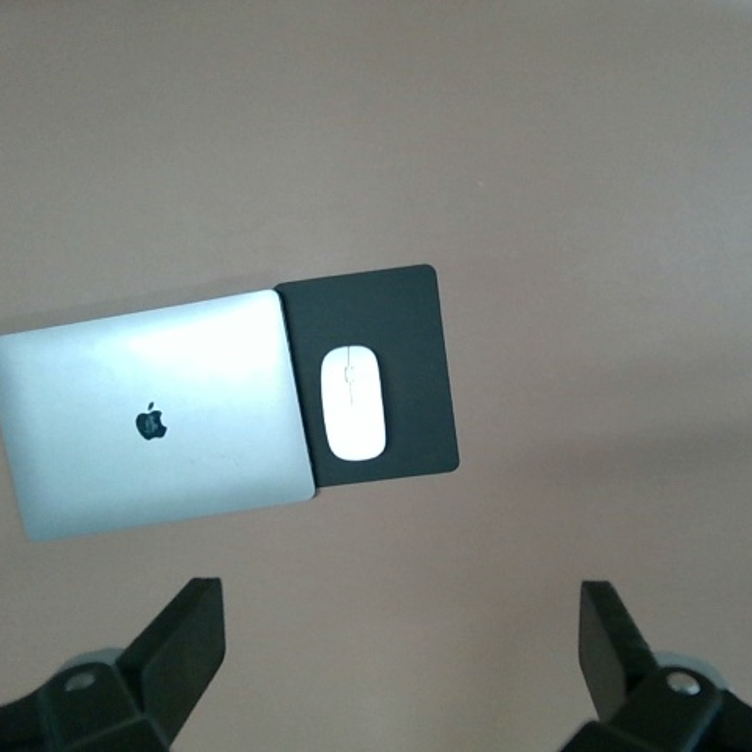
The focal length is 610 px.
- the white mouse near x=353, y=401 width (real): 0.058 m
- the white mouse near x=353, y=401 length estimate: 0.114 m
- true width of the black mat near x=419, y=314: 0.151 m
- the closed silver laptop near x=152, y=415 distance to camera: 0.600 m
